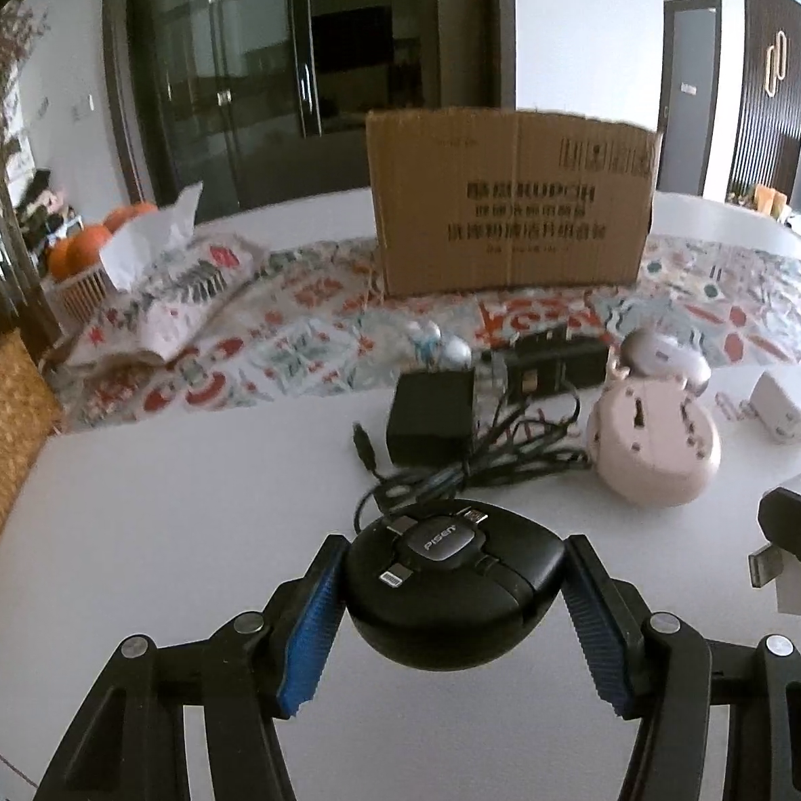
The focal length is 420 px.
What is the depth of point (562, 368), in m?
0.232
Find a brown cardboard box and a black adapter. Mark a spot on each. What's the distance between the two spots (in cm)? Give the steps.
Brown cardboard box: pixel (480, 198), depth ≈ 26.8 cm
Black adapter: pixel (432, 418), depth ≈ 19.4 cm
Difference across the image ≈ 16.8 cm
Depth difference = 26.8 - 19.4 = 7.4 cm
Straight-line distance = sqrt(difference across the image^2 + depth difference^2) = sqrt(16.8^2 + 7.4^2) = 18.4 cm
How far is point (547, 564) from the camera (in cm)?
10.0
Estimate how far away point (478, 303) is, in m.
0.322
